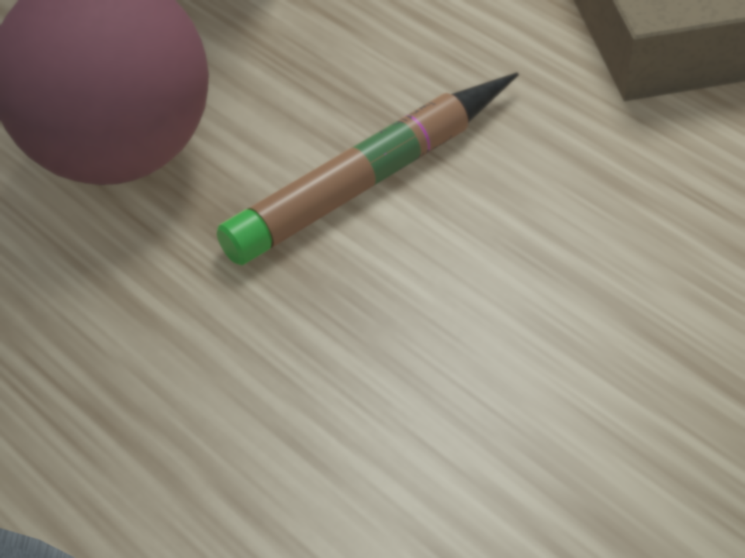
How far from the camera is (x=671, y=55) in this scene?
366mm

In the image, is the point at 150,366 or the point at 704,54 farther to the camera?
the point at 704,54

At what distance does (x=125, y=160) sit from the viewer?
0.33 meters

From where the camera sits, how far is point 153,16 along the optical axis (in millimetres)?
328

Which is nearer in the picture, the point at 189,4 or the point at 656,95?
the point at 656,95

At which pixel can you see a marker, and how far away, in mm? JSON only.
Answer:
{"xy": [353, 171], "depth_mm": 347}

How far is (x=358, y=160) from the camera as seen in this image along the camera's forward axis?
34.8 cm

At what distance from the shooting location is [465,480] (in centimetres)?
29.8

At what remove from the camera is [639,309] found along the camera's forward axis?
328 mm

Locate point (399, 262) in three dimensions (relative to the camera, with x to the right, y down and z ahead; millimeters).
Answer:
(7, -4, 340)

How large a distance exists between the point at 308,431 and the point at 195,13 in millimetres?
161

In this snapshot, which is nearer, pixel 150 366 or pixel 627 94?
pixel 150 366

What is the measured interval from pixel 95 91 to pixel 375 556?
13.1 centimetres

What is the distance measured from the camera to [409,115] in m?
0.36

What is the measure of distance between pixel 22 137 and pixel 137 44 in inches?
1.54

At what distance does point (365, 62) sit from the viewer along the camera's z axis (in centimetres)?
39.2

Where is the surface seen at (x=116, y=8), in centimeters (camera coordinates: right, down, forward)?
(-6.3, -6.7, 32.4)

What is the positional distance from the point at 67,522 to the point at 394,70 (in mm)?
168
